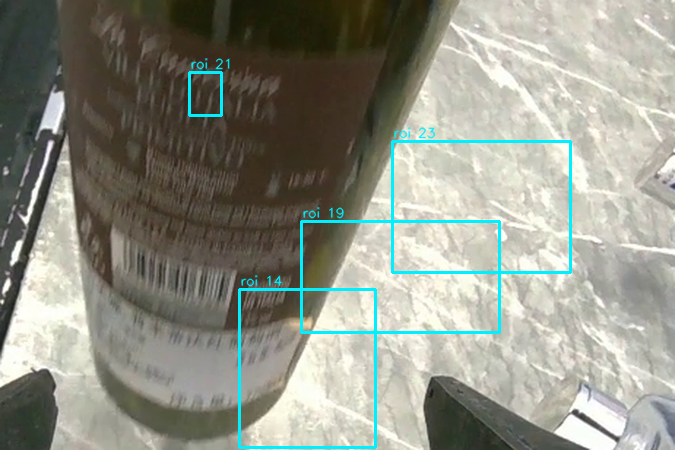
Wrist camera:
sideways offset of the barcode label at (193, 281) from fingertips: Left by 1cm
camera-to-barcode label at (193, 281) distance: 14cm
